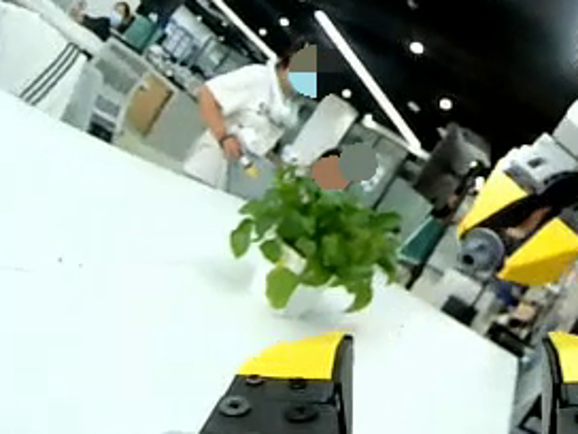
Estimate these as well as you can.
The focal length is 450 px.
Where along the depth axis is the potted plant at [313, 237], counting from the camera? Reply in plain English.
That's 2.8 ft.

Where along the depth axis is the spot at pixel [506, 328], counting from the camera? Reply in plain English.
That's 13.5 ft.

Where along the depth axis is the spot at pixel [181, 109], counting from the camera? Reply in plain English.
That's 15.7 ft.

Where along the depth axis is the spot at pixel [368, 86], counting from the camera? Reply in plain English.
That's 18.1 ft.

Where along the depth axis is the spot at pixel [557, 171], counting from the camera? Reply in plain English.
That's 0.7 ft.

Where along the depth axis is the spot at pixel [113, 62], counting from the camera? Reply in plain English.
That's 9.5 ft.

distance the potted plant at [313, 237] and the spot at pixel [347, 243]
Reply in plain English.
The distance is about 0.2 ft.

